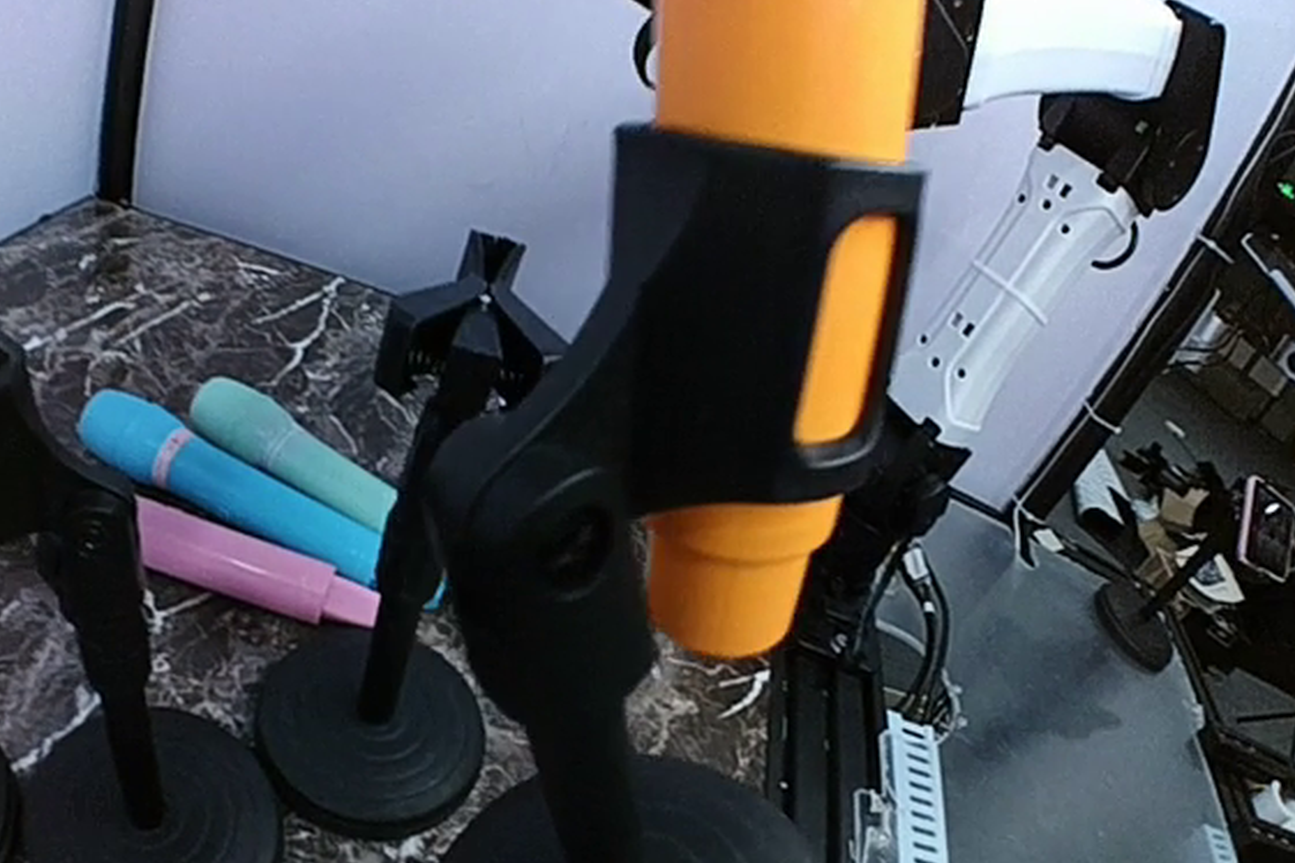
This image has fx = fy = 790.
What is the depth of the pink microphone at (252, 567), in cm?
38.9
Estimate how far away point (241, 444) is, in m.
0.426
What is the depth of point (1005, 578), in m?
0.654
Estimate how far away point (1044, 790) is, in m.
0.473
